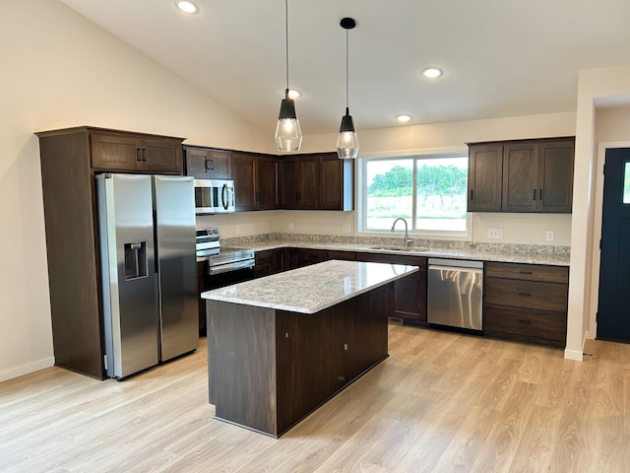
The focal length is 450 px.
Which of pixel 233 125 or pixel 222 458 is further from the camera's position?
pixel 233 125

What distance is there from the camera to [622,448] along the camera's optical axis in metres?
2.72

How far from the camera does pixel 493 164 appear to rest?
4816 millimetres

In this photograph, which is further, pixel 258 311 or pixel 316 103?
pixel 316 103

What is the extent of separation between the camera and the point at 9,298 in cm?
386

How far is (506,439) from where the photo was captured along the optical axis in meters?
2.84

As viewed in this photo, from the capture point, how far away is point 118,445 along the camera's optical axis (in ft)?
9.23

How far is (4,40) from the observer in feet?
12.1

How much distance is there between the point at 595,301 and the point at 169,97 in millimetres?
5138

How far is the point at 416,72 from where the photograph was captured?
14.3 feet

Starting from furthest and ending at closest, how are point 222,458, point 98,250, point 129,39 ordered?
point 129,39, point 98,250, point 222,458

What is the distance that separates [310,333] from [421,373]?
1295 millimetres

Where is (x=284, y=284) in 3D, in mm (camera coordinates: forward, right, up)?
(3264, -217, -346)

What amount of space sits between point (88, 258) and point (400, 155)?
381 cm

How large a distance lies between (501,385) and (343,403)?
1320 mm

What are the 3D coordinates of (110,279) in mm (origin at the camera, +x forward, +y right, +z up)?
(3740, -1695, -355)

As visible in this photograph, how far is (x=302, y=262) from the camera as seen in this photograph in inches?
235

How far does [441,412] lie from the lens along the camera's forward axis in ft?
10.5

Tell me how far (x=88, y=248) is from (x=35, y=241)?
2.15 feet

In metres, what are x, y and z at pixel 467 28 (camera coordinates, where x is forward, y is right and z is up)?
(3.55, 1.20, 1.64)

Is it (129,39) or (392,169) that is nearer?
(129,39)

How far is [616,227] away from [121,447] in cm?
486

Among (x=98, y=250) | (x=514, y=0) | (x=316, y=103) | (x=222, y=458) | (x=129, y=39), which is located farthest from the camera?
(x=316, y=103)
